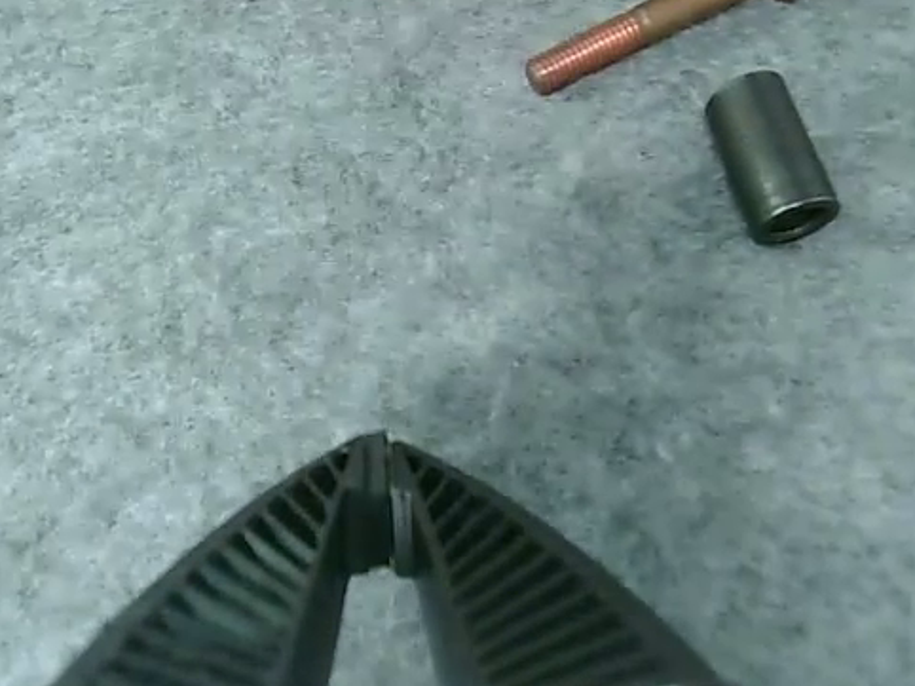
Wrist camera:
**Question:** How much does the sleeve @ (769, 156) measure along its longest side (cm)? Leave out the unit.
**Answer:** 3.8

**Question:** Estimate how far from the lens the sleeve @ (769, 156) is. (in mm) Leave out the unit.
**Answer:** 180

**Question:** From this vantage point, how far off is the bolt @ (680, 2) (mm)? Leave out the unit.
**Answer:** 205

